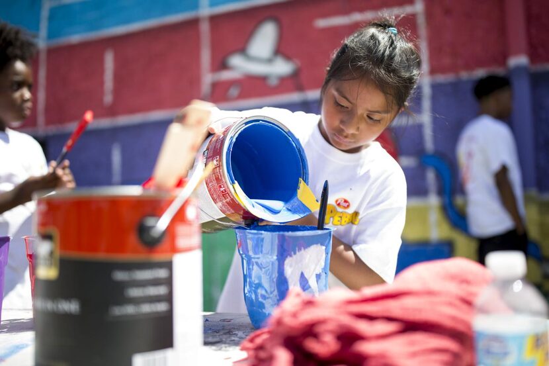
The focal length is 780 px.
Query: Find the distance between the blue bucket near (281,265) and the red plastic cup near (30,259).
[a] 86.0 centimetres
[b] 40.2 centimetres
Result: [b] 40.2 centimetres
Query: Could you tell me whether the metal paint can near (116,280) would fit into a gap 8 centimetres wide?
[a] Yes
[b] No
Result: [b] No
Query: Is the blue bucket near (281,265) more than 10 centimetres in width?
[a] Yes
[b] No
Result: [a] Yes
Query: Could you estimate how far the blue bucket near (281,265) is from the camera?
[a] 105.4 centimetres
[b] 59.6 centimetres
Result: [a] 105.4 centimetres
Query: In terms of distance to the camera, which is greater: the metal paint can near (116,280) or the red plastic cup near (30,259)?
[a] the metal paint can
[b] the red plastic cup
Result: [b] the red plastic cup
